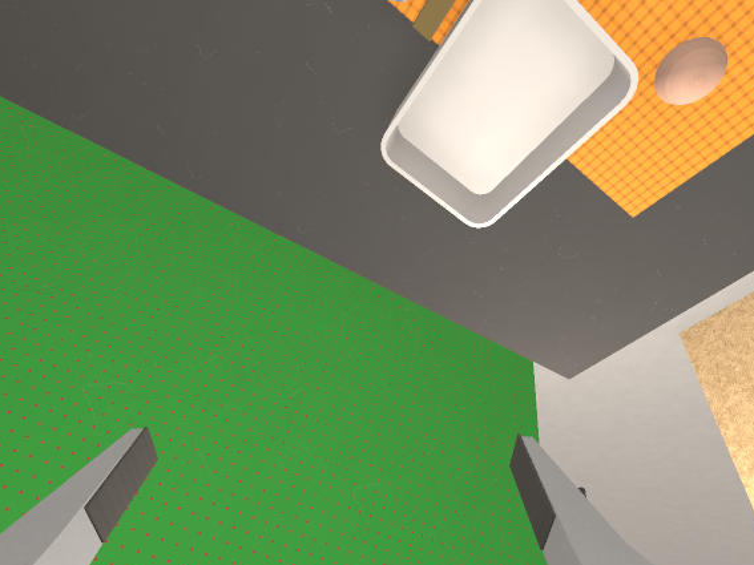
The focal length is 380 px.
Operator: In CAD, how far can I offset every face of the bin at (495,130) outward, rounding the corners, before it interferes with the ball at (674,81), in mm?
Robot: 27
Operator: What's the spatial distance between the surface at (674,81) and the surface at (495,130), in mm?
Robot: 155
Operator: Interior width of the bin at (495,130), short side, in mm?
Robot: 140
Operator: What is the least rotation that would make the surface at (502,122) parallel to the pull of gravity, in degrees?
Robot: 90
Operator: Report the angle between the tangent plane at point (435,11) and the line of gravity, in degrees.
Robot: 90
